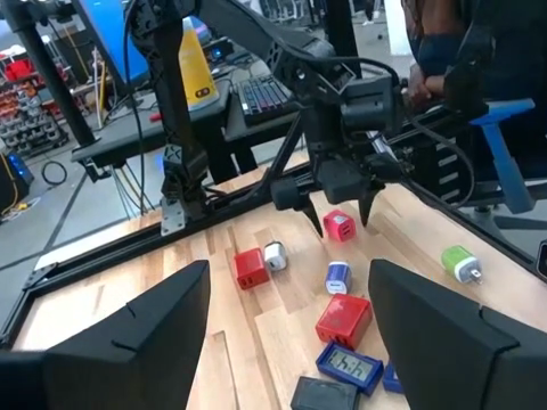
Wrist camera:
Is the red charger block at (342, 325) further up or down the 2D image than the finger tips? down
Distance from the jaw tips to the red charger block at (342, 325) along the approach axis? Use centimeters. around 24 centimeters
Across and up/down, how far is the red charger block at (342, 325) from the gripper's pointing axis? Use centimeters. right 8 centimeters, down 21 centimeters
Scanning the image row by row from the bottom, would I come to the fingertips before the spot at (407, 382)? no
